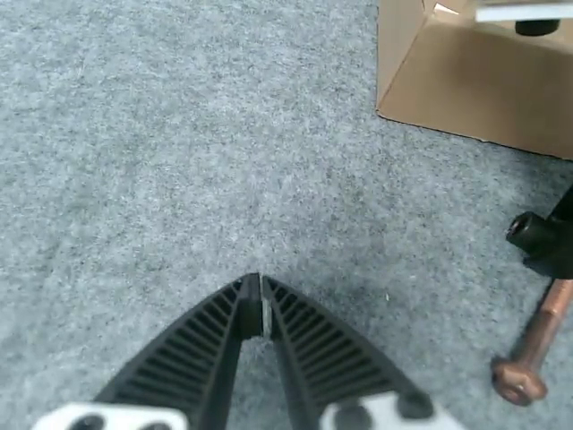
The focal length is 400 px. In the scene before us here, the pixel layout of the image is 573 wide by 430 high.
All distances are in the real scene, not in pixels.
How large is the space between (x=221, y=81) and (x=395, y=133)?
0.10 m

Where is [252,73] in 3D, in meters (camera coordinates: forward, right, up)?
(0.238, -0.019, 0.084)

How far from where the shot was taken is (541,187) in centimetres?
23.4

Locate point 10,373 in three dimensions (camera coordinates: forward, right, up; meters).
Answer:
(0.151, -0.103, -0.059)

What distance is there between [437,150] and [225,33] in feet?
0.48

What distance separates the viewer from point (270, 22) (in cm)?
26.0

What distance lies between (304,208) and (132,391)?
133mm

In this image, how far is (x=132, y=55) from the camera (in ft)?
0.75

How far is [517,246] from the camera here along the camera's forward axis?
21.0cm

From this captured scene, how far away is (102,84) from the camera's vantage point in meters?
0.21

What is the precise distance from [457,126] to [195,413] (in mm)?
216

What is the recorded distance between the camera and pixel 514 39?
18.2 cm

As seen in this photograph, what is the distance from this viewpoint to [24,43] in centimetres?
22.0

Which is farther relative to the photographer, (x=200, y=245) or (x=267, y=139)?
(x=267, y=139)

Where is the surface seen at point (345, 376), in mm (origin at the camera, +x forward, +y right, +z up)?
(87, 13, -35)

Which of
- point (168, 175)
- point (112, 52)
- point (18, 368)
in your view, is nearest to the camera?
point (18, 368)

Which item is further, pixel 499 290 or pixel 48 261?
pixel 499 290

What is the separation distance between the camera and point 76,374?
0.15 meters

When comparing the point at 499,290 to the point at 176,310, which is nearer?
the point at 176,310

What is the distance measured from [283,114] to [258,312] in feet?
0.46

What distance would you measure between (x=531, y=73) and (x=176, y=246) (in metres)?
0.19

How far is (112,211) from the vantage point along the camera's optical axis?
0.18 meters

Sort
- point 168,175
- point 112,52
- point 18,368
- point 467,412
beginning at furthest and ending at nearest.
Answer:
point 112,52, point 168,175, point 467,412, point 18,368
